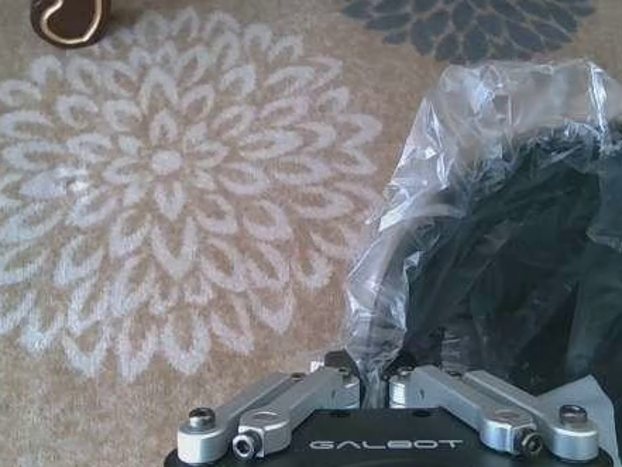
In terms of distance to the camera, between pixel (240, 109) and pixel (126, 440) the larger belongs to pixel (240, 109).
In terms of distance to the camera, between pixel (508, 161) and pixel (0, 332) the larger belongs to pixel (0, 332).
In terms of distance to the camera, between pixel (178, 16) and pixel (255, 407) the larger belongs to pixel (178, 16).
